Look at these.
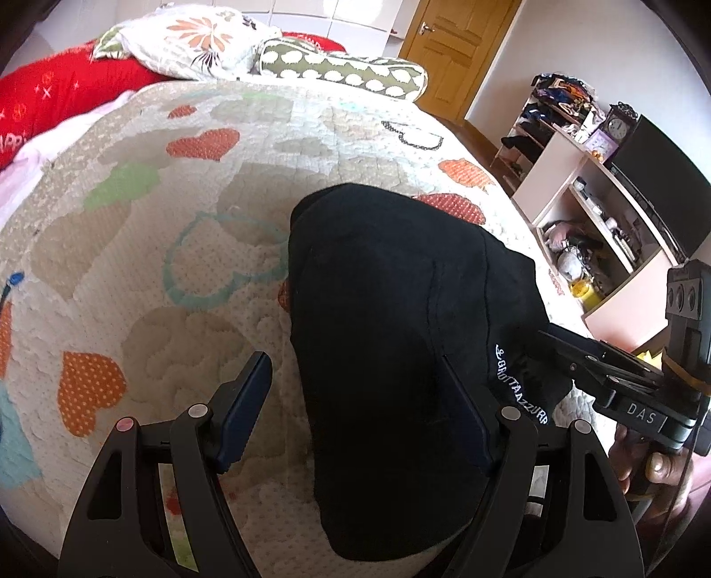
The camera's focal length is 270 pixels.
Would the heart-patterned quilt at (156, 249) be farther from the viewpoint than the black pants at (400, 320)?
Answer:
yes
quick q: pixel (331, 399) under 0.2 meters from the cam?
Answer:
yes
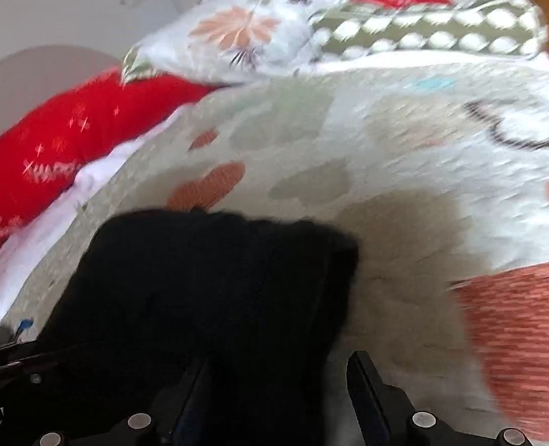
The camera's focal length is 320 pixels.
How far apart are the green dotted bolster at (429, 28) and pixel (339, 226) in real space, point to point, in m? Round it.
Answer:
0.43 meters
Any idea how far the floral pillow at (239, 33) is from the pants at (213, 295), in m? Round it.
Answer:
0.61 meters
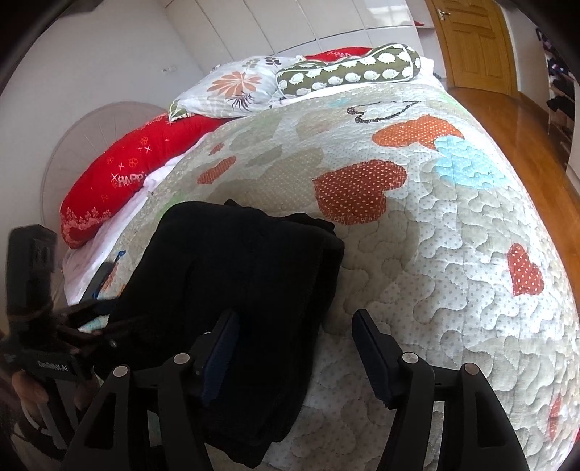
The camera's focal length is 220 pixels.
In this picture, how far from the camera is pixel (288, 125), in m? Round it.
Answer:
0.38 meters
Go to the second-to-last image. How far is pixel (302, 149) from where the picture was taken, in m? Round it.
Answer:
0.30 meters
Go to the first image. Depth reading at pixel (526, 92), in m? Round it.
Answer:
1.62 meters
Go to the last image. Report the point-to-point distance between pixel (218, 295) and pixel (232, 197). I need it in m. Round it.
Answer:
0.20 meters
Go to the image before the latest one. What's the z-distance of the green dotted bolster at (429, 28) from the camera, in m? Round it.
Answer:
0.39 meters
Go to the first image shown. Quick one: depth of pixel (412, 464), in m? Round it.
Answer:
0.09 meters
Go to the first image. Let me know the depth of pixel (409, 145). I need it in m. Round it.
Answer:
0.36 meters
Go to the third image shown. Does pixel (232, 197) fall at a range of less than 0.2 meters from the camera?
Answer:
no
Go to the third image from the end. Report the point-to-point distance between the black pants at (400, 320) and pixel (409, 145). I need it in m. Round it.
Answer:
0.34 meters
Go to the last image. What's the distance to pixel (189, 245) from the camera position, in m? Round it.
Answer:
0.15 meters
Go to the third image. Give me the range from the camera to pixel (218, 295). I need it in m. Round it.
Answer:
0.13 meters
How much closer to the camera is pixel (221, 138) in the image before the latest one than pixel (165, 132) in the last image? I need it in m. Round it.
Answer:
0.24 meters
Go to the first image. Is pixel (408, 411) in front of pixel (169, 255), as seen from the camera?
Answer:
yes
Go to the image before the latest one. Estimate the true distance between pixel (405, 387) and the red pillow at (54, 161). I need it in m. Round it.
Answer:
0.80 meters
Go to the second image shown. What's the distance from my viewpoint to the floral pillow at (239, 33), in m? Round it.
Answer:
0.57 meters
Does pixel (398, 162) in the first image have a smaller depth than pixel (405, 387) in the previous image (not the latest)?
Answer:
no
